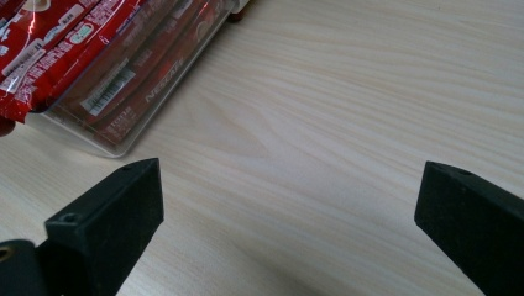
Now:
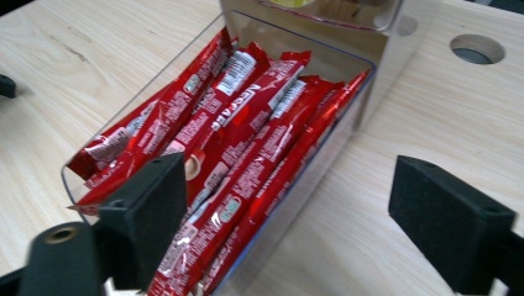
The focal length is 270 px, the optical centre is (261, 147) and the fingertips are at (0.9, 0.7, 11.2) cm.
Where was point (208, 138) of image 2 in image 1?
out of view
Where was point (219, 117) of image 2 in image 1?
out of view
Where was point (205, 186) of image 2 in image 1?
[60, 24]
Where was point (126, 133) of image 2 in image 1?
out of view
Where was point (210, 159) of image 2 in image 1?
[65, 1]
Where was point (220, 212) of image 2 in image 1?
[71, 36]
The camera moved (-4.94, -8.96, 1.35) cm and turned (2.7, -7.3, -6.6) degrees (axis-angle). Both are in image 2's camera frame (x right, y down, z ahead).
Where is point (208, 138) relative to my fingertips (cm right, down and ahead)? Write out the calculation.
Match in image 1: out of view, so can't triangulate
Depth: about 14.4 cm
Right of the camera = (x - centre x) * depth / focal length = (208 - 261) * 14.4 / 270 = -2.8 cm
Down from the camera = (y - centre y) * depth / focal length = (138 - 147) * 14.4 / 270 = -0.5 cm
Offset = (right, down, depth) - fingertips = (-2.8, -0.5, 14.4) - (0.9, 0.7, 11.2) = (-3.7, -1.2, 3.2) cm
Is that point where the fingertips would close? no
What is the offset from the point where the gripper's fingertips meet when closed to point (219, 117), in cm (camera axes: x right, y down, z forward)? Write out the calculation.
Match in image 1: out of view, so can't triangulate
Depth: about 14.9 cm
Right of the camera = (x - centre x) * depth / focal length = (219 - 261) * 14.9 / 270 = -2.3 cm
Down from the camera = (y - centre y) * depth / focal length = (117 - 147) * 14.9 / 270 = -1.7 cm
Offset = (right, down, depth) - fingertips = (-2.3, -1.7, 14.9) - (0.9, 0.7, 11.2) = (-3.2, -2.4, 3.7) cm
Is that point where the fingertips would close? no
